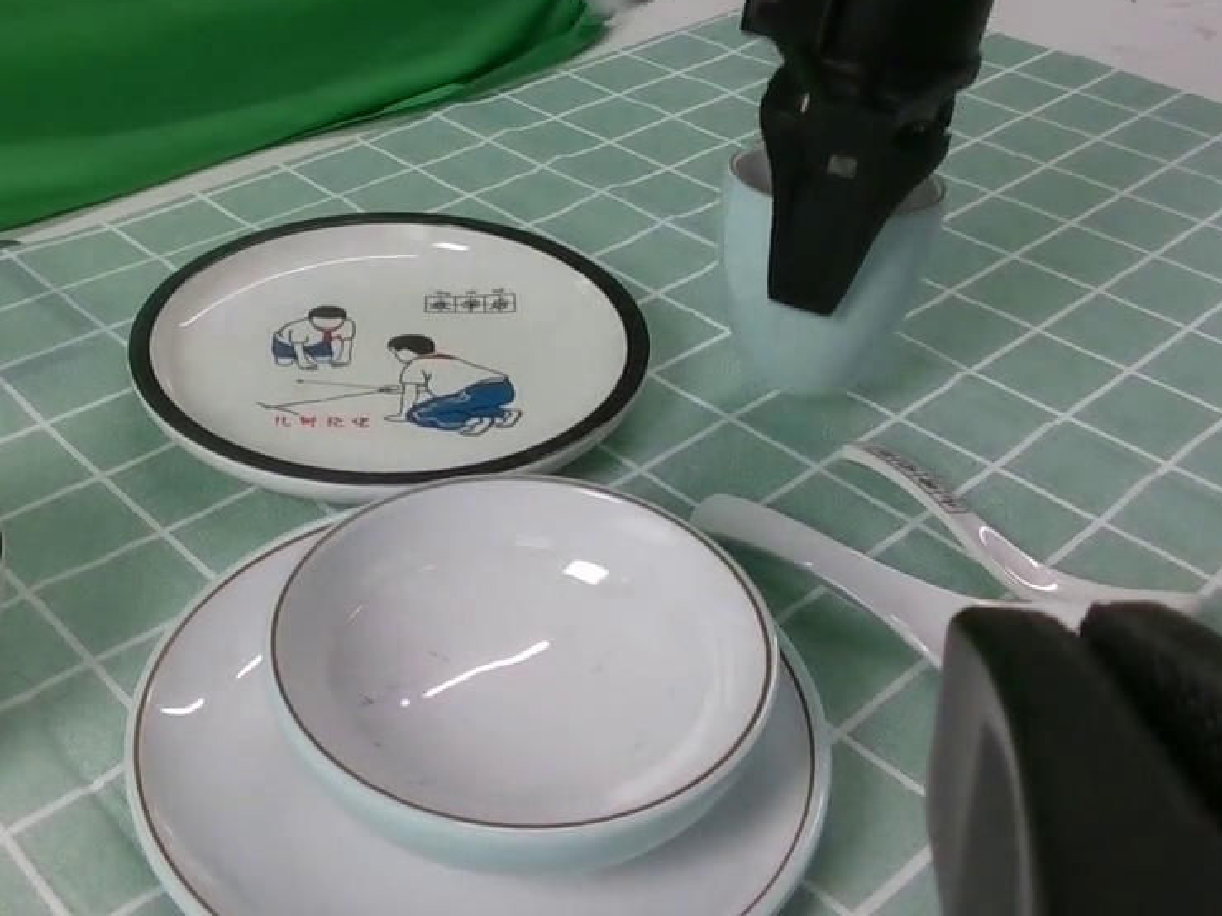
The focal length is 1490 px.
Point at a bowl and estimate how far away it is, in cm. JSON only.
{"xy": [523, 657], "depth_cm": 42.9}
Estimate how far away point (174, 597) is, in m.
0.460
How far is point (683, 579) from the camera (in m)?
0.407
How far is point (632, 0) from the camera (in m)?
0.427
